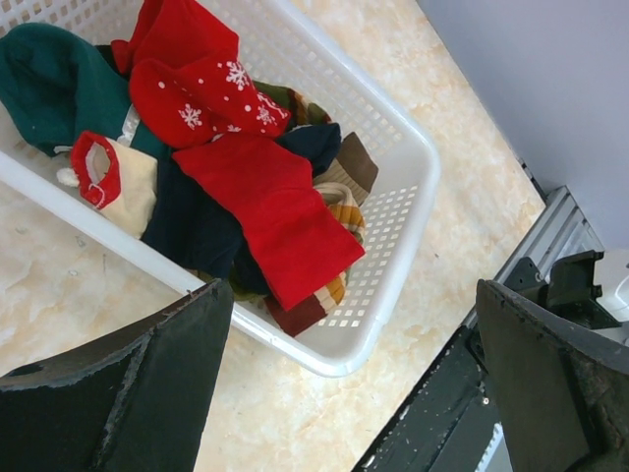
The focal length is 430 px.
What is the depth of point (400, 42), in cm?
62.8
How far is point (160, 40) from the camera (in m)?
0.33
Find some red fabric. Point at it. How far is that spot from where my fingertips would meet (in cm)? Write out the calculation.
Where the fingertips would meet: pixel (353, 291), depth ≈ 14.9 cm
Red fabric: pixel (246, 171), depth ≈ 33.8 cm
Forward = object depth - fingertip depth = 33.8 - 14.9 = 18.9 cm
Right of the fingertips ≈ -8.5 cm
Down from the fingertips ≈ -7.1 cm
Total distance = √(forward² + right² + down²) = √(18.9² + (-8.5)² + (-7.1)²) = 21.9 cm
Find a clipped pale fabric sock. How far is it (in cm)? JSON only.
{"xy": [115, 171], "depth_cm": 28.4}
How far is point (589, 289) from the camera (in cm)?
45.4
